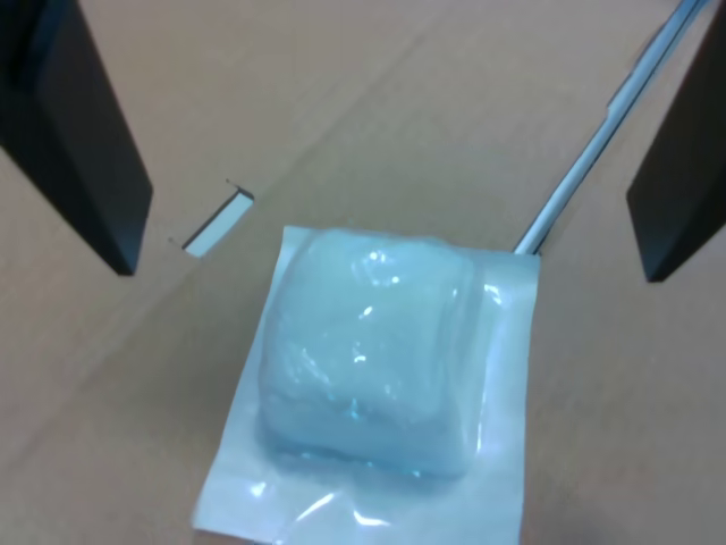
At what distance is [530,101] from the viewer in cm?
23.9

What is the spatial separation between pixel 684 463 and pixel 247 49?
19.8 cm

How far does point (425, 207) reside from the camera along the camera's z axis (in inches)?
8.50

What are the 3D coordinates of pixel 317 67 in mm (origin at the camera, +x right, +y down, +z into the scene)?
(-18, -74, 254)

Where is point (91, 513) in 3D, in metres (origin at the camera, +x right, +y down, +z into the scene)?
(-0.066, 0.058, 0.169)

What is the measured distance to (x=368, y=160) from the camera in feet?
0.75

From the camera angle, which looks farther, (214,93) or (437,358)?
(214,93)

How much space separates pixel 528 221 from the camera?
0.691ft

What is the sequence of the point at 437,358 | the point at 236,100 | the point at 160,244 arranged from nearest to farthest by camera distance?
1. the point at 437,358
2. the point at 160,244
3. the point at 236,100

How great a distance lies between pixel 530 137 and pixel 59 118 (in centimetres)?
17.1

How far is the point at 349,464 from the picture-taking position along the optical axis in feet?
0.55

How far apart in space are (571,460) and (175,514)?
0.10 metres

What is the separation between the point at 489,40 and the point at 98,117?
19.0cm

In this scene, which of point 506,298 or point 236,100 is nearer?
point 506,298

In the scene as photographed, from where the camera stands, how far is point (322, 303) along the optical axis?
0.532 ft

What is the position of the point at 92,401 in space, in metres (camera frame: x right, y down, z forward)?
(-0.072, 0.034, 0.185)

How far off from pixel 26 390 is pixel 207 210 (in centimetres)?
7.2

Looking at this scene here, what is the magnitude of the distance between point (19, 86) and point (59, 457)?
0.12 metres

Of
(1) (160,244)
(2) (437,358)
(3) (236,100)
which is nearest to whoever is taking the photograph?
(2) (437,358)

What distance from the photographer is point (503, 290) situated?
190 mm

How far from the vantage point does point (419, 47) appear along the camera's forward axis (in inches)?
10.12

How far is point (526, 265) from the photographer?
195 mm

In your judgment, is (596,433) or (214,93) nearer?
(596,433)
